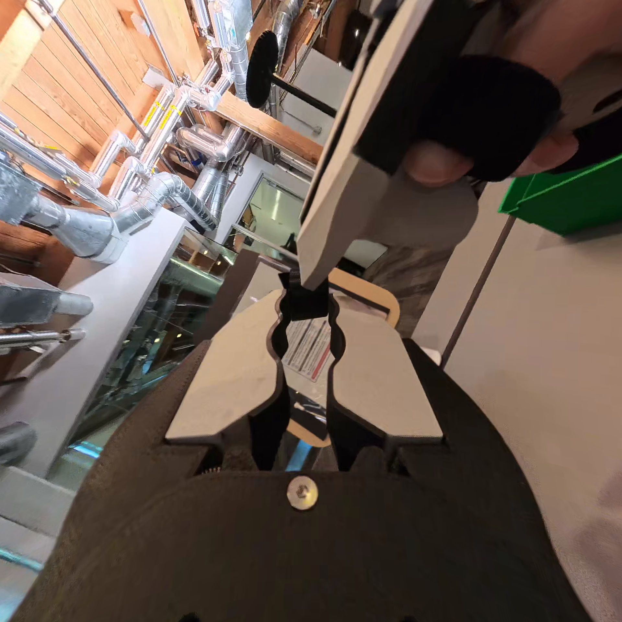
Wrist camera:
### What's the camera depth reading for pixel [268, 307] in inches?
4 in

### Checking: how far is pixel [470, 310] from my camera right now in inches?
21 in

### Tell me how far into the scene pixel [27, 401] sits, measured from the camera. (in inches)
100 in

